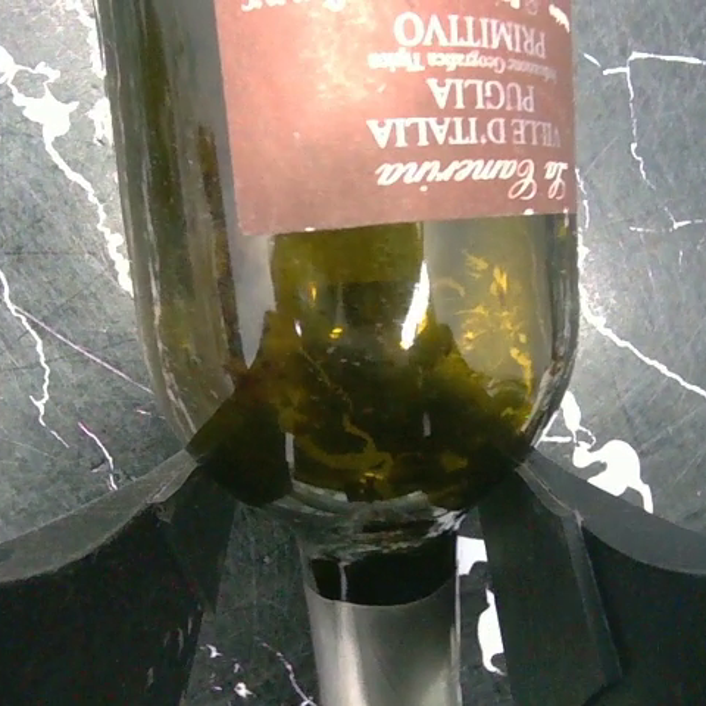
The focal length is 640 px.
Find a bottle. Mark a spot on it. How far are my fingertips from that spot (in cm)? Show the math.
Where the fingertips would meet: pixel (356, 441), depth ~ 14.9 cm
Bottle: pixel (343, 133), depth ~ 7.8 cm
Ahead = object depth - fingertip depth = 7.8 - 14.9 = -7.1 cm
Right of the fingertips ~ -0.1 cm
Down from the fingertips ~ -4.7 cm
Straight-line distance = sqrt(ahead**2 + right**2 + down**2) = sqrt((-7.1)**2 + (-0.1)**2 + (-4.7)**2) = 8.5 cm
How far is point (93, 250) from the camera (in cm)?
14.3
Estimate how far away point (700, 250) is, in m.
0.156
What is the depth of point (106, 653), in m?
0.074
